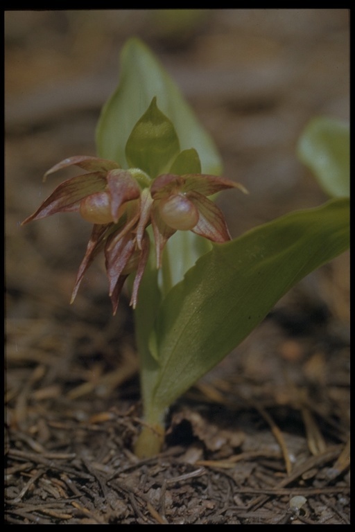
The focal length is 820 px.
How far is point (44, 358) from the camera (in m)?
0.30
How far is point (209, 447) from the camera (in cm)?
24.8
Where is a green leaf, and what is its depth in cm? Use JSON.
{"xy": [240, 290], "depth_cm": 22.7}
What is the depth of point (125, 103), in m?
0.27
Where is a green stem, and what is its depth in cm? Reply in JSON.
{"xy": [148, 364], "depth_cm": 25.2}
